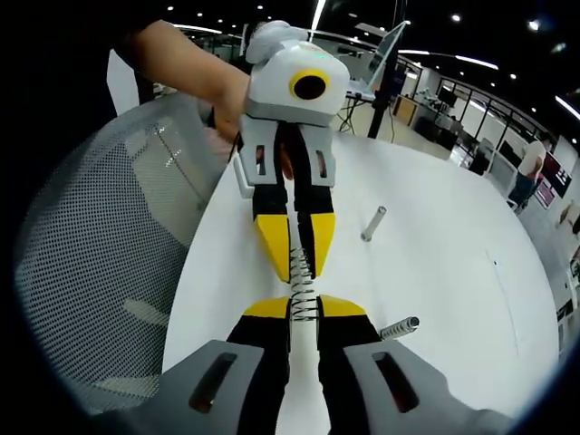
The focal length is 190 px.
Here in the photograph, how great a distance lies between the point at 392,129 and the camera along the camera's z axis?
3.438m

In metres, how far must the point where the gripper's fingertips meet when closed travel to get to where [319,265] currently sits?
0.029

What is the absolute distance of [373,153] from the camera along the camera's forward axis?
493 millimetres

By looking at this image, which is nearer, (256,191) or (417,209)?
(256,191)

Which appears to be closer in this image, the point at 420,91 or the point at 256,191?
the point at 256,191

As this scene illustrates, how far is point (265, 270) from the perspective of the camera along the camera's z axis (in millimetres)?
209

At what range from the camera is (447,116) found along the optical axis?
3295 mm

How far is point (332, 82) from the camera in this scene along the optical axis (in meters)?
0.109

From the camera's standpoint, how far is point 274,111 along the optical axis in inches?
5.20

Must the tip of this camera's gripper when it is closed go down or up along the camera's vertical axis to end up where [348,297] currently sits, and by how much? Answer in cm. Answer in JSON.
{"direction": "down", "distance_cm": 3.3}

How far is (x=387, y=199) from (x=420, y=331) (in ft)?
0.809

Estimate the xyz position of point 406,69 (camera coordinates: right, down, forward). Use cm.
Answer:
(322.7, -428.7, 378.0)

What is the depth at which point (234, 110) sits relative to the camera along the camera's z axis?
0.557ft

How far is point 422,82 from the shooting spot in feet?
12.590

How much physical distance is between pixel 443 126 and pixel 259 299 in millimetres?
5441

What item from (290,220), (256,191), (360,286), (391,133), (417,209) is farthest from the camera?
(391,133)

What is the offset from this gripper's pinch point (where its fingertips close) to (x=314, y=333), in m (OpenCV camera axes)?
(0.012, 0.058, 0.038)

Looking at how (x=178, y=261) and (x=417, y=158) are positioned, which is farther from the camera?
(x=417, y=158)

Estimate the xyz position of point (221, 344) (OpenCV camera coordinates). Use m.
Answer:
(-0.028, 0.048, 0.054)

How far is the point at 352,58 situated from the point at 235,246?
19.493ft

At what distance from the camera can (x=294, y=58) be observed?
0.093 meters

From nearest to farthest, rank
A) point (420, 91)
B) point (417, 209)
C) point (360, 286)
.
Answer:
point (360, 286) → point (417, 209) → point (420, 91)

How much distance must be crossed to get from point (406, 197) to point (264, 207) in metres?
0.348

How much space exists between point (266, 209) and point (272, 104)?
0.078 metres

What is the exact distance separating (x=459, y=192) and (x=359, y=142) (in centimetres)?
37.4

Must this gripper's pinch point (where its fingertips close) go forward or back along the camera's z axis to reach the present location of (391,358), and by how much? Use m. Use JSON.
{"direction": "back", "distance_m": 0.080}

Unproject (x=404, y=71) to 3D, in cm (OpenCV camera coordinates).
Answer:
(316.2, -421.9, 382.7)
